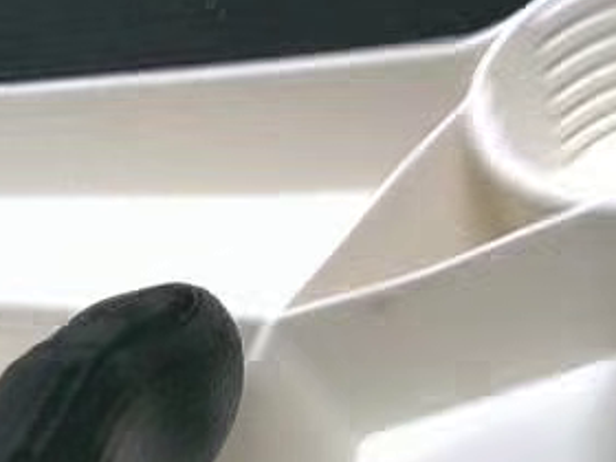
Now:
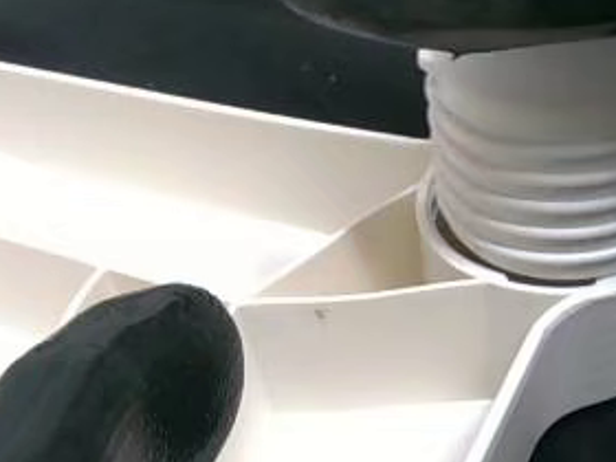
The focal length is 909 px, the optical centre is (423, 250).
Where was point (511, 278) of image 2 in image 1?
moved
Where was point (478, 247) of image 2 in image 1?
moved
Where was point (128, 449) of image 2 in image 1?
on the gripper
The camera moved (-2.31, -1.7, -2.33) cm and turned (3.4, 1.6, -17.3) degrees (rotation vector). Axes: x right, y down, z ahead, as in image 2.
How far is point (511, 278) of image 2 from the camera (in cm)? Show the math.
Match in image 1: it moved, so can't triangulate
Depth ≈ 14.7 cm
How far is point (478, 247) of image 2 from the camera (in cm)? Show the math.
Match in image 1: it moved, so can't triangulate
Depth ≈ 15.0 cm
